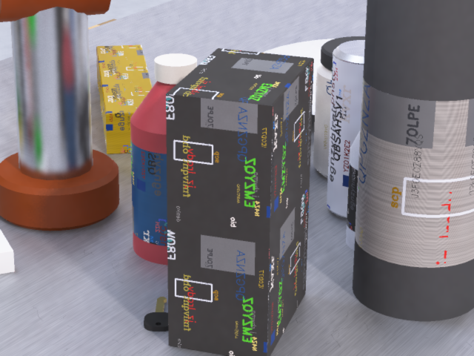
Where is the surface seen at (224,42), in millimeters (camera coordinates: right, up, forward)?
(-15, 153, 1449)

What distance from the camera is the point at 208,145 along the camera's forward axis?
760mm

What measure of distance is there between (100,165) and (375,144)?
26.9cm

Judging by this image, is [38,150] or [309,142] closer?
[309,142]

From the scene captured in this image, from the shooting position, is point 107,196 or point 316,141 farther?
point 316,141

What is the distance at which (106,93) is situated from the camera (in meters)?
1.162

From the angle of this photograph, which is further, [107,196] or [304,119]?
[107,196]

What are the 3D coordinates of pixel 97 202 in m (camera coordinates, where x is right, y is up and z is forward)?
(-0.107, -0.018, 0.984)

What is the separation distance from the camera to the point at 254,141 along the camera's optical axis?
29.53 inches

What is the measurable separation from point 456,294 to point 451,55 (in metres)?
0.168

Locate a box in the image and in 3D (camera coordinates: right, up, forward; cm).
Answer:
(121, 92), at (-10.5, 7.8, 116.6)

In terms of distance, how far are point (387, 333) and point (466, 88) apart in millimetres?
169

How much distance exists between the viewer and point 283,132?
0.770 metres

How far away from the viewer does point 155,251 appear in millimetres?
928

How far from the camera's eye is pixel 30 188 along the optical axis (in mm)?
969

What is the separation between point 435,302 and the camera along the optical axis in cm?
85.1

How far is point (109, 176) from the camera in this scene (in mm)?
995

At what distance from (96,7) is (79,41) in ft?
0.094
